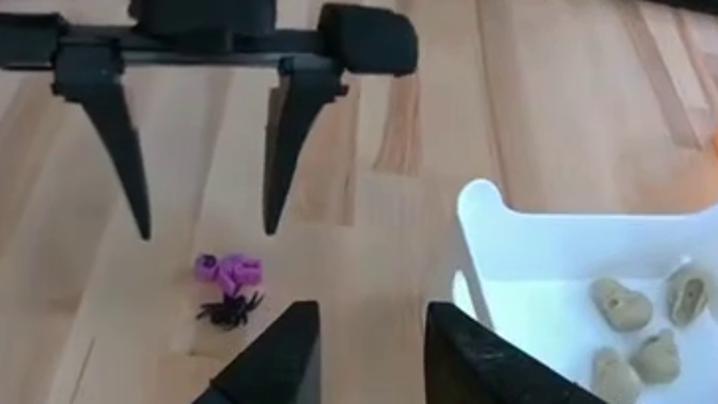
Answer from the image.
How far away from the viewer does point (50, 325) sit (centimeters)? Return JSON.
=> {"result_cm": 29.1}
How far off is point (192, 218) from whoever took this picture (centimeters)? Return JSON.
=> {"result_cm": 35.0}
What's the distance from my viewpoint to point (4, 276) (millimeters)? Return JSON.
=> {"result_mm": 302}
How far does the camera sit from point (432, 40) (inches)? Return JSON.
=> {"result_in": 20.1}
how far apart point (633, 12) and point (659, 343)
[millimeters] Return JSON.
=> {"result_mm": 378}
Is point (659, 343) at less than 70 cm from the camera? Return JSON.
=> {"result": true}
